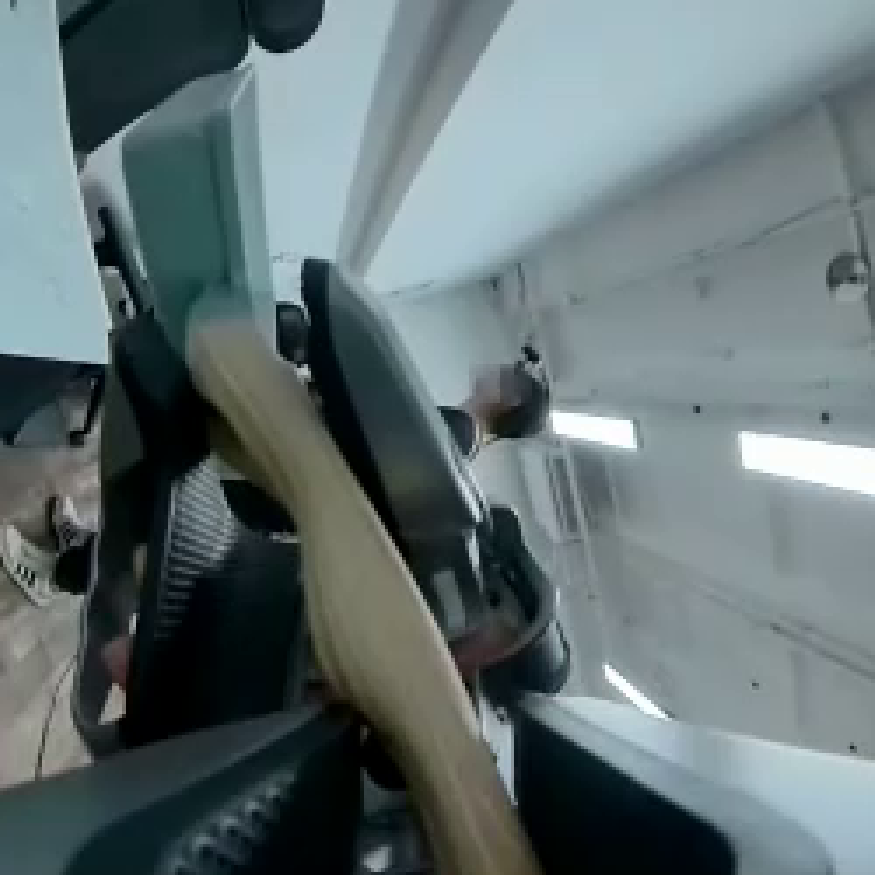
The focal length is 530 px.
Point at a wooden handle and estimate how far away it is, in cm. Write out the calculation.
Location: (344, 565)
Endpoints: (316, 658), (429, 609)
Apparent size = sqrt((429 - 316)^2 + (658 - 609)^2) = 123 px
Physical size ≈ 2.3 cm
Depth = focal length * physical size / apparent size = 530 * 2.3 / 123 = 9.9 cm
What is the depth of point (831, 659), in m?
2.442
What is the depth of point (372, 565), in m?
0.097
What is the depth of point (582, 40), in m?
1.008
